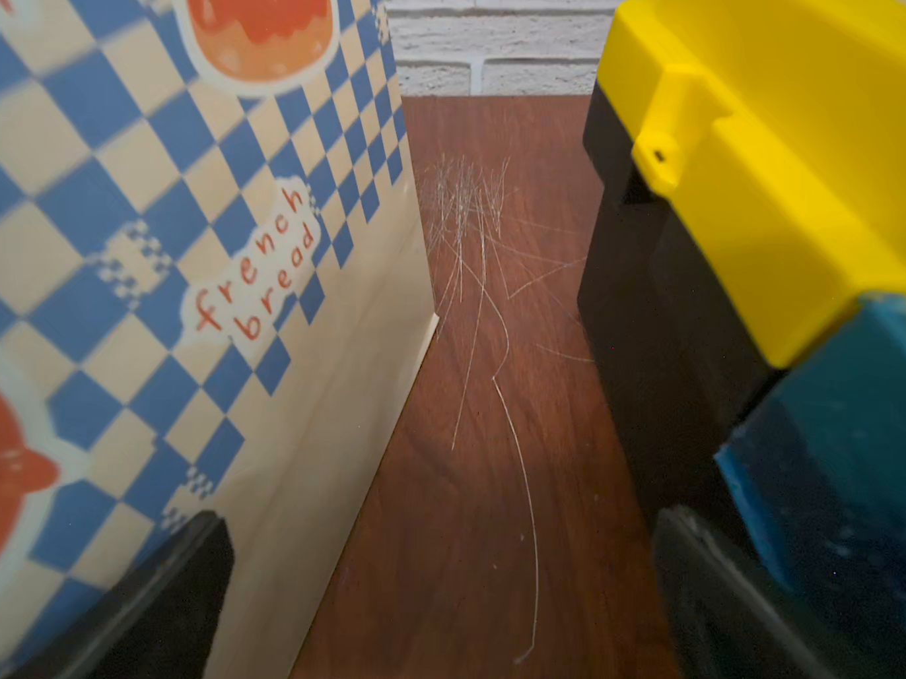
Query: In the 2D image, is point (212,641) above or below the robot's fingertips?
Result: below
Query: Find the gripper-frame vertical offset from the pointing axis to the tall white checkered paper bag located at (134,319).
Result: up: 4.5 centimetres
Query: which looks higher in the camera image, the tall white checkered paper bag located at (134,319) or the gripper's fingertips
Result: the tall white checkered paper bag located at (134,319)
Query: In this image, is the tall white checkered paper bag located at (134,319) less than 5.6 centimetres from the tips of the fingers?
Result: nope
